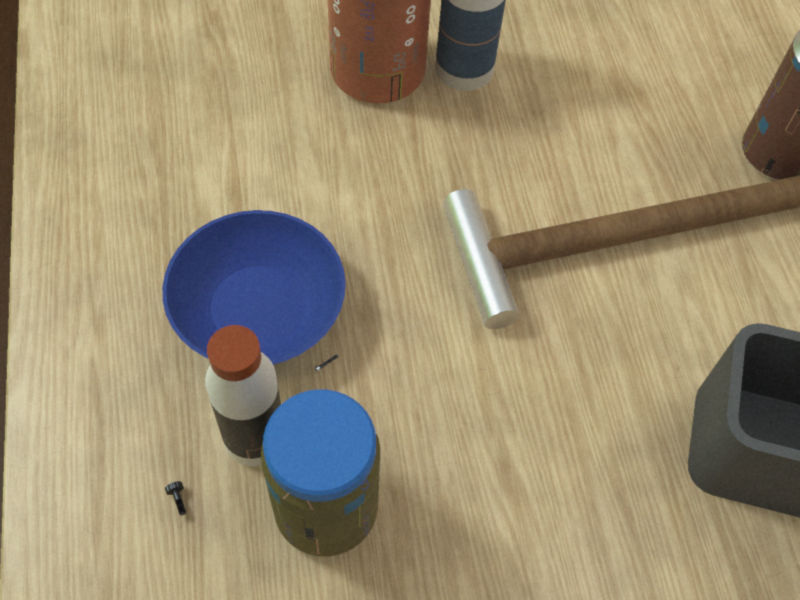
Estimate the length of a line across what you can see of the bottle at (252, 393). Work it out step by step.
True size ≈ 4.0 cm
Edges: (211, 404), (277, 387)
Size in pixels = √((277 - 211)² + (404 - 387)²) = 68 px
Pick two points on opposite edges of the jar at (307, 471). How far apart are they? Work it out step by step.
True size ≈ 6.6 cm
Edges: (263, 470), (379, 475)
Size in pixels = √((379 - 263)² + (475 - 470)²) = 116 px
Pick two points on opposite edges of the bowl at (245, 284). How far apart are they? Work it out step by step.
True size ≈ 12.9 cm
Edges: (164, 278), (344, 292)
Size in pixels = √((344 - 164)² + (292 - 278)²) = 181 px
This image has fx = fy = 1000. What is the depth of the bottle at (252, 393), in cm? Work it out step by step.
Distance = focal length · true size / size in pixels = 1000 · 4.0 / 68 = 58.8 cm
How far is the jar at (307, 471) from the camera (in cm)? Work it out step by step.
Distance = focal length · true size / size in pixels = 1000 · 6.6 / 116 = 56.9 cm
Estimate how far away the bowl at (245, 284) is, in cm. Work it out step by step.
Distance = focal length · true size / size in pixels = 1000 · 12.9 / 181 = 71.3 cm
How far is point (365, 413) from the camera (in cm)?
57.1
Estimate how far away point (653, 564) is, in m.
0.656
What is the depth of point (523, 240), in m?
0.748
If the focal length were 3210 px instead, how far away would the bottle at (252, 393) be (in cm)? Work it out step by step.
Distance = focal length · true size / size in pixels = 3210 · 4.0 / 68 = 188.8 cm
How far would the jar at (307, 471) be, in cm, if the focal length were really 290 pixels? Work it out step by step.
Distance = focal length · true size / size in pixels = 290 · 6.6 / 116 = 16.5 cm
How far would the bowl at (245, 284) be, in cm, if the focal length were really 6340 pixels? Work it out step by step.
Distance = focal length · true size / size in pixels = 6340 · 12.9 / 181 = 451.9 cm
